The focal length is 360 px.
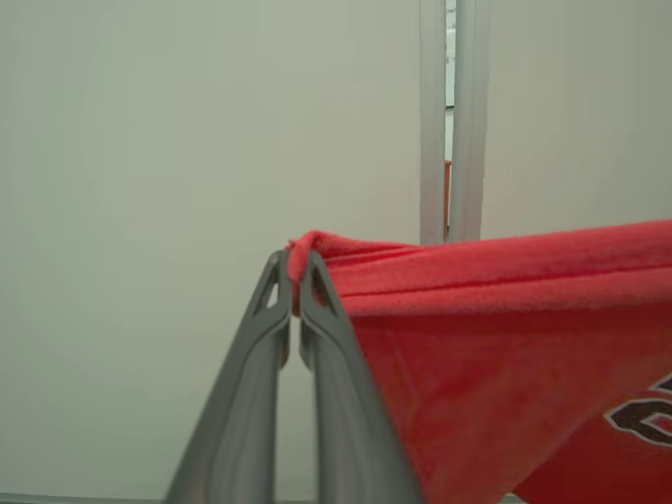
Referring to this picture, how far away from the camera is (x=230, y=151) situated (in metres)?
0.444

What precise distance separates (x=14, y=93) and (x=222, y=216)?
0.322m

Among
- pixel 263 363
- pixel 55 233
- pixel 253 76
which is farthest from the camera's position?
pixel 55 233

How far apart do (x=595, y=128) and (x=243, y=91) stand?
42.7cm

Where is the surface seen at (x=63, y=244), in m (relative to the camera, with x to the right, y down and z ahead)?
(-0.392, -0.011, 0.462)

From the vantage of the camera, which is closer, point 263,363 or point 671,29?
point 263,363

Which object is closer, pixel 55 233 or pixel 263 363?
pixel 263 363

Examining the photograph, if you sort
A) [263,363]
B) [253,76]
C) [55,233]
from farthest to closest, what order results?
[55,233], [253,76], [263,363]

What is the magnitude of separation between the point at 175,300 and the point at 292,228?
203 millimetres

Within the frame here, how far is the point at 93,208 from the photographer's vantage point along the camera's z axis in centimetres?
45.1

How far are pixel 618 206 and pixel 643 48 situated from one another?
0.606ft

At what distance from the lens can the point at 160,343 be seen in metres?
0.512

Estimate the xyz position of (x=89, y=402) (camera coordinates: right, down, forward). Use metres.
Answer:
(-0.403, 0.249, 0.535)

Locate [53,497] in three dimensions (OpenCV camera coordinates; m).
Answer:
(-0.517, 0.459, 0.581)

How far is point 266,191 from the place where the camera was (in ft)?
1.511

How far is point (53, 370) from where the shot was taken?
0.518 metres

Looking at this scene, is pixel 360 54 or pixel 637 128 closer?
pixel 360 54

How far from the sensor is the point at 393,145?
1.497 ft

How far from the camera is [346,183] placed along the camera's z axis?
0.464m

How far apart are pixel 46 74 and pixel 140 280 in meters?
0.298

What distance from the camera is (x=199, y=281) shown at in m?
0.489

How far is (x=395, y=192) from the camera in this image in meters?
0.472

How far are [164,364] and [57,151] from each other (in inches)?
13.48
